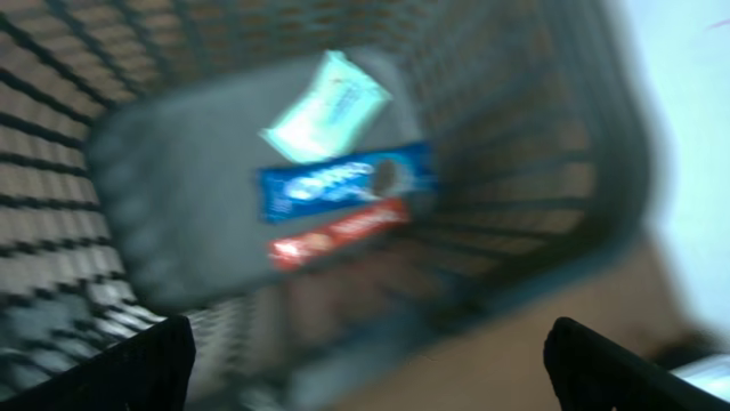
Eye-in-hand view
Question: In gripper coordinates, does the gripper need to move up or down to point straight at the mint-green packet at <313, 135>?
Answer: down

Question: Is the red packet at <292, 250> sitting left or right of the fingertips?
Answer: left

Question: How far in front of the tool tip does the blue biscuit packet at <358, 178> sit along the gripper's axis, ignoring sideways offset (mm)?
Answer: 316 millimetres

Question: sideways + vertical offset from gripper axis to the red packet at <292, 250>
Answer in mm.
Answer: left by 83 millimetres / down by 151 millimetres

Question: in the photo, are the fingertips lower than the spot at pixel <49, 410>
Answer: no

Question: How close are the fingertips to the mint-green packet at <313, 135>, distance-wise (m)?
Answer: 0.341 metres

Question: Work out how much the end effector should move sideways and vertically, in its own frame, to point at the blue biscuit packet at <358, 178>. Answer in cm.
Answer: left by 1.0 centimetres / down by 8.4 centimetres

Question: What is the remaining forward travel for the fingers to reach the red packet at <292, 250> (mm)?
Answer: 274 millimetres

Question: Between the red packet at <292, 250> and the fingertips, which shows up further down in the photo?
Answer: the fingertips

